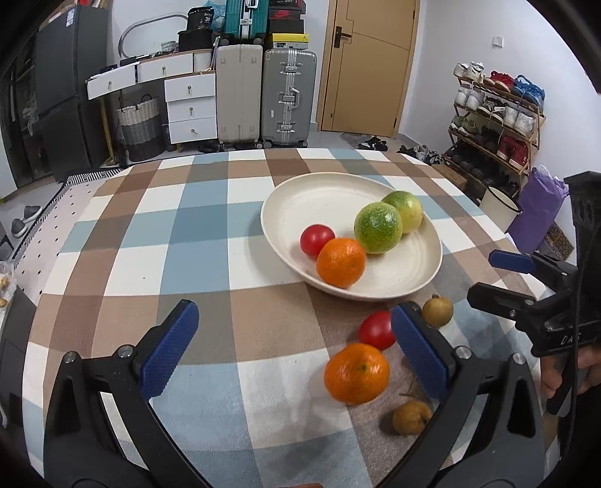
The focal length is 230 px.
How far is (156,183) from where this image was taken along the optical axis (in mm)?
352

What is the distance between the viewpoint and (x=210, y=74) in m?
1.288

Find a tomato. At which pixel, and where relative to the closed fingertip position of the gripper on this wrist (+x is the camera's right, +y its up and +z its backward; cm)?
[376, 329], offset (6.5, -3.9, -3.3)

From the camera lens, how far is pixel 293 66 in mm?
1328

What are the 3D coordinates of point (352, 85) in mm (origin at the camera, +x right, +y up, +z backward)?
(610, 1581, -2009)

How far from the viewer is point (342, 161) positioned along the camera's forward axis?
1.511 ft

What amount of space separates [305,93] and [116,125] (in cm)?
169.0

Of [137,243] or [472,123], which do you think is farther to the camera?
[472,123]

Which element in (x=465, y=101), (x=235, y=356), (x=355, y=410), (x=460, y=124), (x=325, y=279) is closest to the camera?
(x=355, y=410)

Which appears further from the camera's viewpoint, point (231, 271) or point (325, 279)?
point (231, 271)

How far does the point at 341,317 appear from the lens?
0.201 meters

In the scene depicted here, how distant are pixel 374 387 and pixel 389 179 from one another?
390 mm

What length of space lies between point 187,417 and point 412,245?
11.89 inches

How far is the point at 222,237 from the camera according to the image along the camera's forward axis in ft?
0.871

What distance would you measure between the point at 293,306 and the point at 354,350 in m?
0.077

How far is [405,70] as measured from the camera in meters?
1.905

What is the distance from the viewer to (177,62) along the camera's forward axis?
1153 mm

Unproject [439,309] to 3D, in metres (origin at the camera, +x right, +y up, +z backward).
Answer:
(0.130, -0.067, -0.171)
